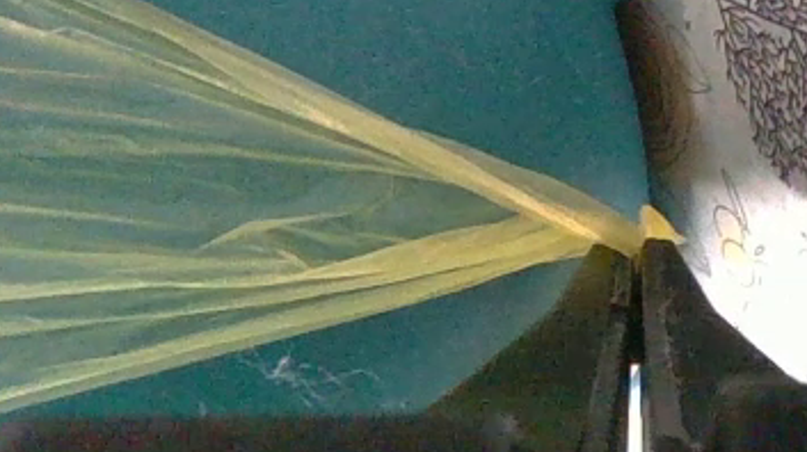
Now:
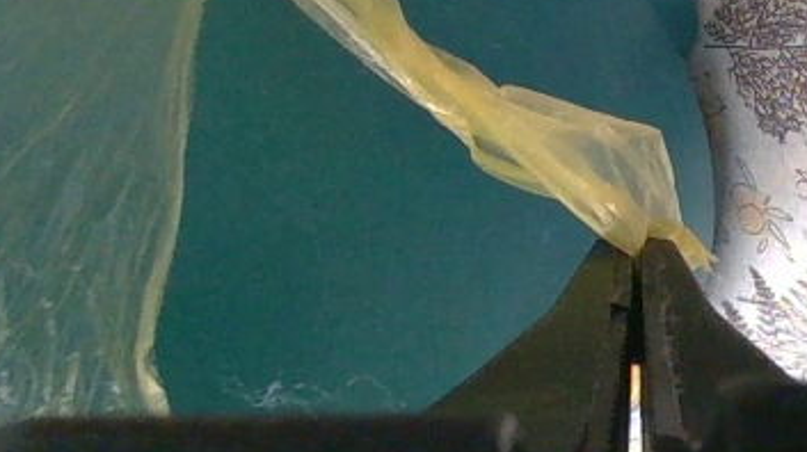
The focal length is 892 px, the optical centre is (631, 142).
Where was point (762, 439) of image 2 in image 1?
on the gripper
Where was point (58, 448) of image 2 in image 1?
on the gripper
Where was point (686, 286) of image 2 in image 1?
on the gripper
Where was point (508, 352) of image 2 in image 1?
on the gripper
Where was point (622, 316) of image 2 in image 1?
on the gripper
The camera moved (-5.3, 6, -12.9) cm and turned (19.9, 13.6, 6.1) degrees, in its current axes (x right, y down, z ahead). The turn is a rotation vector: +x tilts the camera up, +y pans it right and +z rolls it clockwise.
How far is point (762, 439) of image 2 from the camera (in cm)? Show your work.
Match in image 1: it moves with the camera, so can't triangulate
Depth ~ 3.4 cm
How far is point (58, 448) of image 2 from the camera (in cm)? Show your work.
Match in image 1: it moves with the camera, so can't triangulate
Depth ~ 3.4 cm
